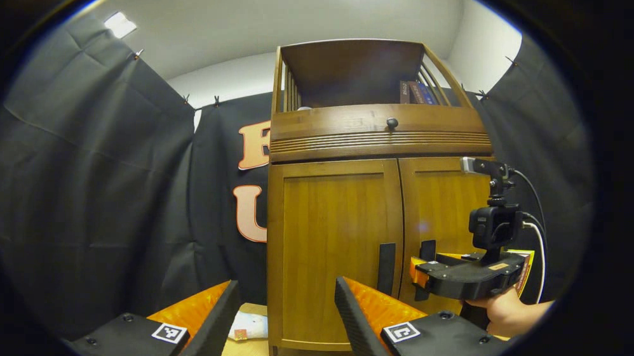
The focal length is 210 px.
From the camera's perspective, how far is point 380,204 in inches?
15.73

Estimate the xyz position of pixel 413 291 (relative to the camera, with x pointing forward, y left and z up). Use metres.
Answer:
(0.344, -0.225, -0.271)

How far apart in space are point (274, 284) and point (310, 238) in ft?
0.468

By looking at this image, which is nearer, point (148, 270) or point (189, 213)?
point (148, 270)

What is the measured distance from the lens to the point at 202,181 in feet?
3.201

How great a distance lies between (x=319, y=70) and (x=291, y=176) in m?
0.631

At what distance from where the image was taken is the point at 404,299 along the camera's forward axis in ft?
1.125

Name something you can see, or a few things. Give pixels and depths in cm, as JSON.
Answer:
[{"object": "round knob", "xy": [392, 124], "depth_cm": 43.0}, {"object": "wooden shoe cabinet", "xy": [339, 212], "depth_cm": 40.7}]

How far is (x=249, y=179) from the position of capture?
0.998m

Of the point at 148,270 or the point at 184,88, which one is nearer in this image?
the point at 148,270

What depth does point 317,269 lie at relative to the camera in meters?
0.381

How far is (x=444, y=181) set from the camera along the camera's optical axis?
0.393 m

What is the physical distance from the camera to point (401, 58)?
0.663 m

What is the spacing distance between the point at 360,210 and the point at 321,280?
183mm

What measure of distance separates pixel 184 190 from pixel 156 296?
0.643m

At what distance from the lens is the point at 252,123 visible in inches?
43.80

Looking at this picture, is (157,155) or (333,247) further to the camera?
(157,155)

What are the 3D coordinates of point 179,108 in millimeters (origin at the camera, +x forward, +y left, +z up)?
(987, 828, 514)
